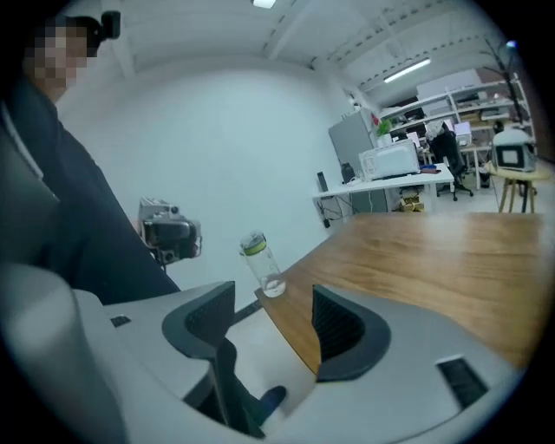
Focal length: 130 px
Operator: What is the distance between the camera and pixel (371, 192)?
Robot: 1.387 m
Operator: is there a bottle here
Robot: yes
